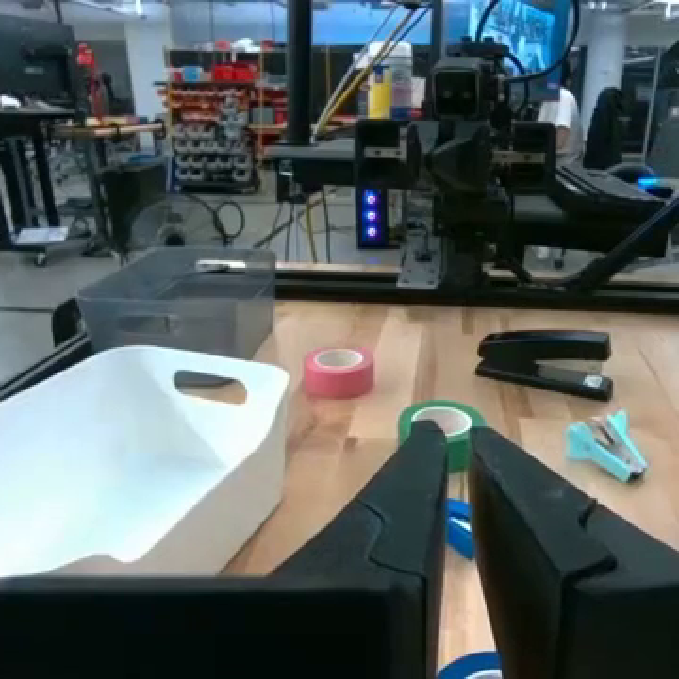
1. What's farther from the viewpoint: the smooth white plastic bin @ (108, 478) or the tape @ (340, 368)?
the tape
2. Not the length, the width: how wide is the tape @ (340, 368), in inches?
2.3 in
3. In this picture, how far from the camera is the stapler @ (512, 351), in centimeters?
56.3 cm
